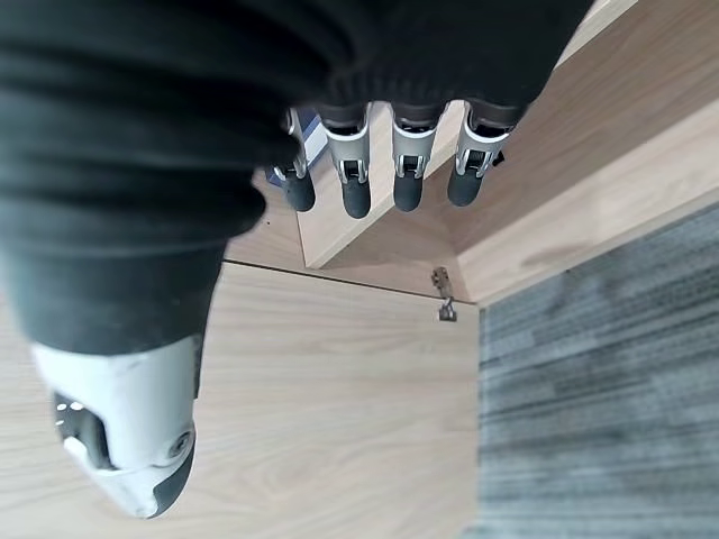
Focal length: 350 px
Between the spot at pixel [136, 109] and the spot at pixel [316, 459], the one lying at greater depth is the spot at pixel [316, 459].
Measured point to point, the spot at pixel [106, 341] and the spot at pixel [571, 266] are 707 millimeters apart.
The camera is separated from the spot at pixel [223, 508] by 346 millimeters.
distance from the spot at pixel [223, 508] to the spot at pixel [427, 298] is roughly 424 millimeters
